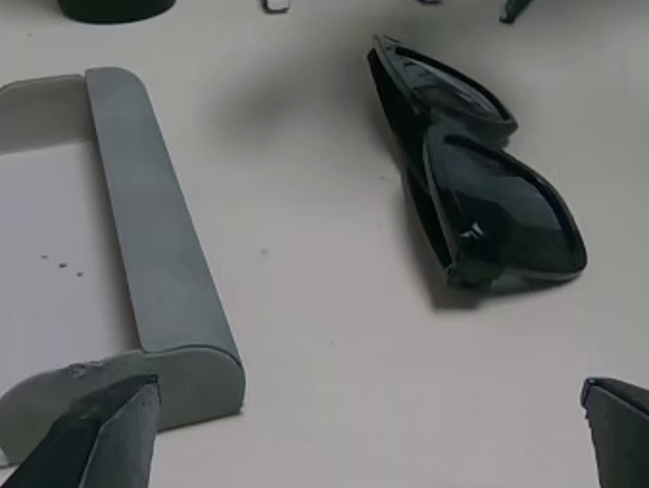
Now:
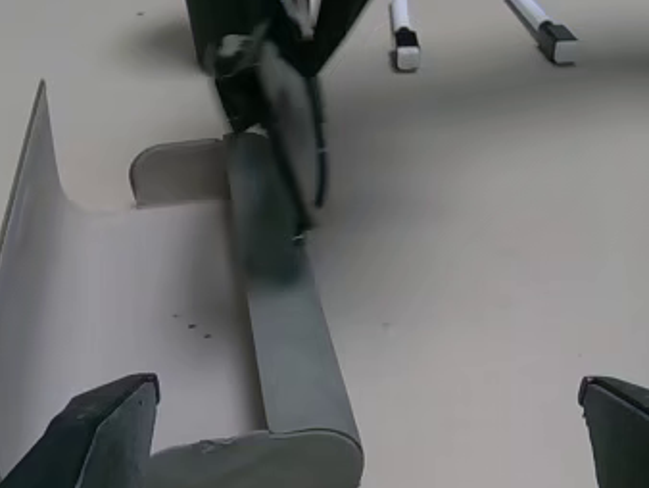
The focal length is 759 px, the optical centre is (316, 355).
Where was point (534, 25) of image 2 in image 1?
out of view
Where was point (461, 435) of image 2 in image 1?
[343, 351]
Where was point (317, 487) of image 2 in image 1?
[199, 410]
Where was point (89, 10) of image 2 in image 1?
out of view
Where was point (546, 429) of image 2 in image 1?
[426, 340]
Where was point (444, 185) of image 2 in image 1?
[318, 118]
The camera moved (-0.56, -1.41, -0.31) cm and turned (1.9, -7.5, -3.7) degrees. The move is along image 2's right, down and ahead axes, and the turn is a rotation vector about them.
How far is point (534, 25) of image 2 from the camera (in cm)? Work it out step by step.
Match in image 1: out of view, so can't triangulate
Estimated depth ≈ 41.7 cm
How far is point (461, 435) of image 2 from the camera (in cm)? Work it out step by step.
Match in image 1: (343, 351)
Lens distortion: small
Corrected for the turn = (343, 351) rotated by (-1.9, 7.5, 3.7) degrees = (443, 381)
Shift in y = 381 − 435 = -54 px
Pixels from centre = 381 − 355 = 26 px
Depth = (focal length × move down − pixels from centre × move ahead) / shift = (759 × (-1.41) − 26 × (-0.31)) / (-54) = (-1070.19 − (-8.06)) / (-54) = -1062.13 / (-54) = 19.7 cm
